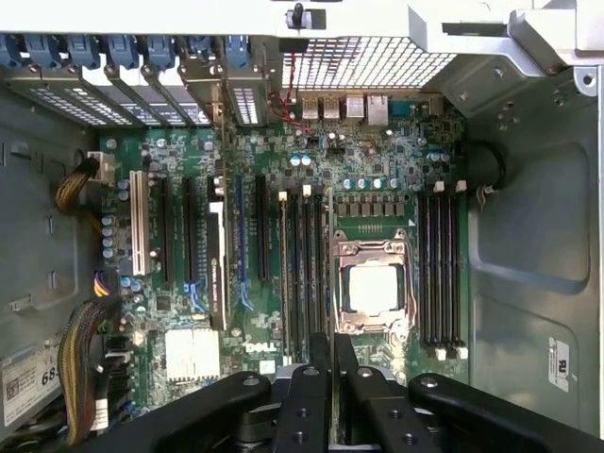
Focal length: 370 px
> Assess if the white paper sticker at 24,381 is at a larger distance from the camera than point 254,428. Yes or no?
yes
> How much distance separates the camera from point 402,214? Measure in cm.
~32.7 cm
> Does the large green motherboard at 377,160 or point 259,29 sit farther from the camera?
the large green motherboard at 377,160
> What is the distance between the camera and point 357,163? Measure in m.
~0.330 m
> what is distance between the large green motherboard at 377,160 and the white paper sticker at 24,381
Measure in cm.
~30.4 cm
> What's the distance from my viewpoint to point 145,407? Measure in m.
~0.321 m
